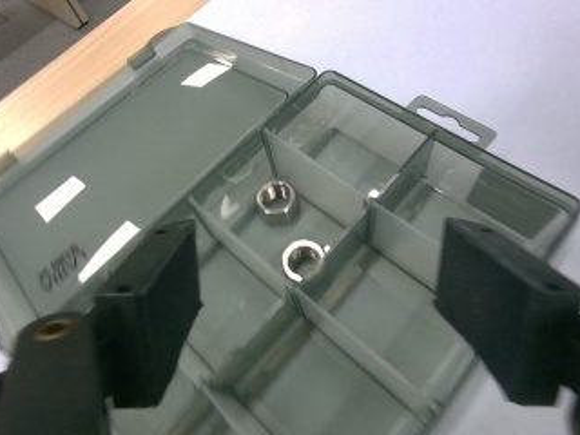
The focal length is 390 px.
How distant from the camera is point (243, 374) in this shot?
174 mm

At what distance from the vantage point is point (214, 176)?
0.607 ft

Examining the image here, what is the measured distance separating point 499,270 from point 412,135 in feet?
0.397

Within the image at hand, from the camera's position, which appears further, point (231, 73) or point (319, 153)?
point (231, 73)

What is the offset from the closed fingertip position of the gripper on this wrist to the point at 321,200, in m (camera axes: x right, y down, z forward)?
(0.007, -0.016, 0.085)

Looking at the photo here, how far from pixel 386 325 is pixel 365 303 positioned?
14mm

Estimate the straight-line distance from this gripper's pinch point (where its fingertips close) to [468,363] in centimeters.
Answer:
6.9

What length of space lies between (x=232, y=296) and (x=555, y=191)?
5.80 inches

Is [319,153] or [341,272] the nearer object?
[341,272]

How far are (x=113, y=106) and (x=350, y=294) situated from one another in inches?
7.77

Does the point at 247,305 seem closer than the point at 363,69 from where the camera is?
Yes

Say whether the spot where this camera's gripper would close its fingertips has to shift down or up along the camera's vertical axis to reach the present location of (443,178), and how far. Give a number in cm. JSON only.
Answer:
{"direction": "up", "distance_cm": 2.7}

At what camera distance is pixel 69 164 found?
0.239 metres

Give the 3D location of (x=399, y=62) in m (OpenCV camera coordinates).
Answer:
(0.071, -0.100, 0.254)

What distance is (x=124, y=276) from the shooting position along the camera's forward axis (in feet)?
0.238

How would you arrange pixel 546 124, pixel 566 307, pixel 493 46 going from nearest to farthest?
pixel 566 307
pixel 546 124
pixel 493 46

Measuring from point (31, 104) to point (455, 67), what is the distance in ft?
1.053

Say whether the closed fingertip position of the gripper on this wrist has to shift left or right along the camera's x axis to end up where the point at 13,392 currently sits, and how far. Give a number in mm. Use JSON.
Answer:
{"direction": "left", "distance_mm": 46}

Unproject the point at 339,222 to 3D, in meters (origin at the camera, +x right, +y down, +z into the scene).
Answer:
(0.026, 0.002, 0.203)

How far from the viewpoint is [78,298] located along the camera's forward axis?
6.54 inches

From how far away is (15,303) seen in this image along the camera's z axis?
189mm

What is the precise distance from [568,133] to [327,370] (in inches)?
7.14

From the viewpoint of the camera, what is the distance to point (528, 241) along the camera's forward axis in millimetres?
181

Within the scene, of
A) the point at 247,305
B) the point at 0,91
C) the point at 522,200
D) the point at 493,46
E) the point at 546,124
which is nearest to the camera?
the point at 522,200

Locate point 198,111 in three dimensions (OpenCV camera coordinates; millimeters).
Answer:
(-59, -68, 251)

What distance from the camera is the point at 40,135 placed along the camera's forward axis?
24.9 cm

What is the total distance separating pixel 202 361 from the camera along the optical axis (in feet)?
0.594
